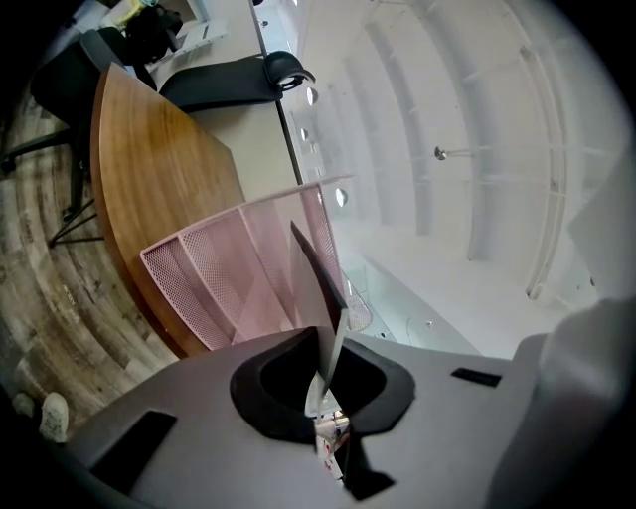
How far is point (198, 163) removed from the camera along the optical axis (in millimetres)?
292

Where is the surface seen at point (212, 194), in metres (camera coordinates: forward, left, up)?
(0.348, 0.297, 0.163)

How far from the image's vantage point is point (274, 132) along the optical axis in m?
0.561

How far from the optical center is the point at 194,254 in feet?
0.453

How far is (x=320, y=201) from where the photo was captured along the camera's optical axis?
0.507 ft

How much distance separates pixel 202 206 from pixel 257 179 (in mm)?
393

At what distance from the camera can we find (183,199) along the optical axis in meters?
0.228

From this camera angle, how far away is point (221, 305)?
0.160 metres

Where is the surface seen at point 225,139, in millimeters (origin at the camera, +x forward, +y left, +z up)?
(514, 426, 514)

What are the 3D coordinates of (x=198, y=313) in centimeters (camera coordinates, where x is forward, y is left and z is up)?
(19.8, 20.0, -10.0)

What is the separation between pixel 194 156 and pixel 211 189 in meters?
0.100

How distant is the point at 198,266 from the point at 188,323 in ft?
0.370

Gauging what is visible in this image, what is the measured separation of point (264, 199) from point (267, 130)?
0.668 metres

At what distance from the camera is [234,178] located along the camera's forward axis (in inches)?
21.03

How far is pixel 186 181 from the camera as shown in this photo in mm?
242

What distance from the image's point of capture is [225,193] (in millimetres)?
432

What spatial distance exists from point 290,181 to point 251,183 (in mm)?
179
